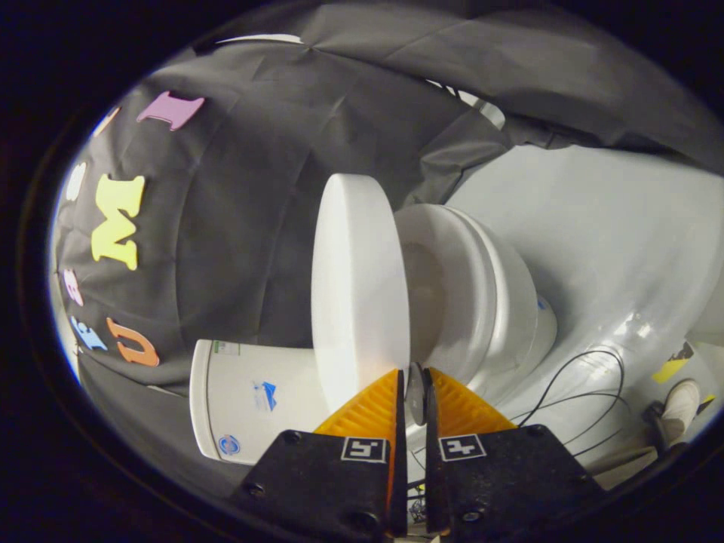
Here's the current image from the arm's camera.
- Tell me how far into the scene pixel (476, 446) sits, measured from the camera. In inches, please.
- It's about 2.1 inches away.
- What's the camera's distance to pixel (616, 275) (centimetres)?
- Roughly 31.1 centimetres.
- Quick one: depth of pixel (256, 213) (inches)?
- Its depth is about 33.0 inches.
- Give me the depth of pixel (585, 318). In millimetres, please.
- Maybe 370 millimetres.
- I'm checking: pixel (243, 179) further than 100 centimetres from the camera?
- no
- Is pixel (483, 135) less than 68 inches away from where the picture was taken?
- yes
